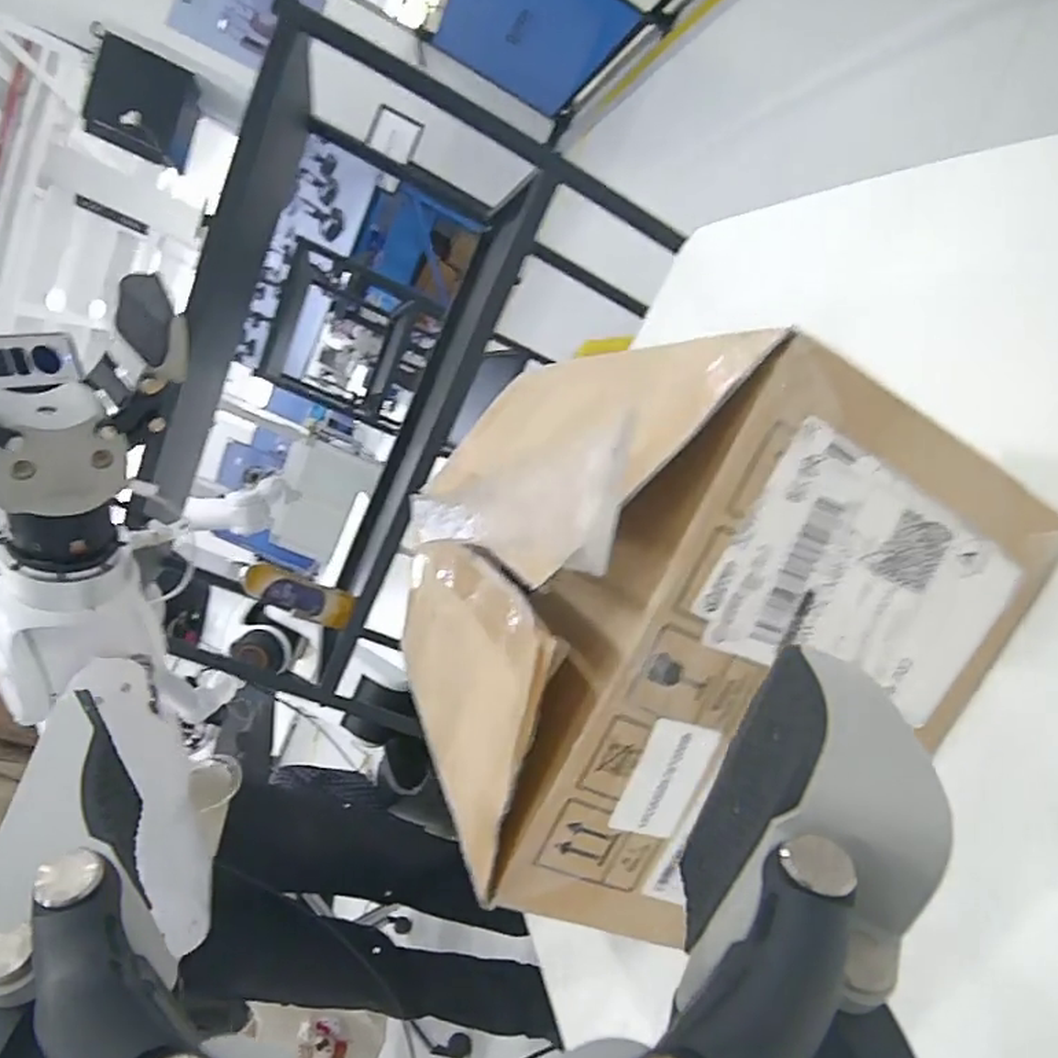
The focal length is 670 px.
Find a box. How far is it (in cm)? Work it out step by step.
Pixel: (757, 496)
Endpoints: (485, 897), (855, 370)
Span in the image = √((855 − 485)² + (897 − 370)²) = 644 px
Physical span ≈ 24.2 cm
Distance from the camera = focal length × physical span ÷ span in the image = 670 × 24.2 ÷ 644 = 25.2 cm
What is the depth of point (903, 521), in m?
0.242
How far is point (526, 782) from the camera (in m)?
0.276
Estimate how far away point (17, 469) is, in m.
0.324
